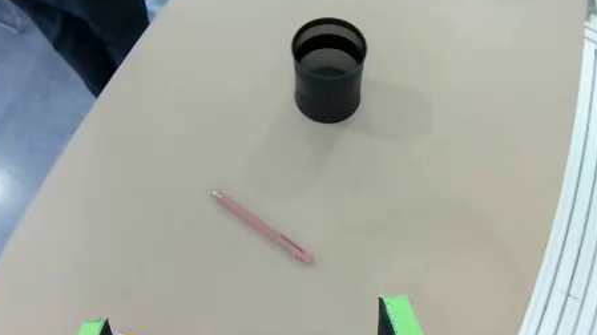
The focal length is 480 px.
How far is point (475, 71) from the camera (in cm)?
57.6
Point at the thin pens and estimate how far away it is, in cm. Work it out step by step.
Location: (265, 229)
Opposite edges: (212, 193), (313, 264)
Span in the image = sqrt((313 - 212)^2 + (264 - 193)^2) = 123 px
Actual span ≈ 14.3 cm
Distance = focal length * actual span / span in the image = 480 * 14.3 / 123 = 55.8 cm
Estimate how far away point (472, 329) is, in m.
0.467
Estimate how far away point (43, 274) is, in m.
0.562
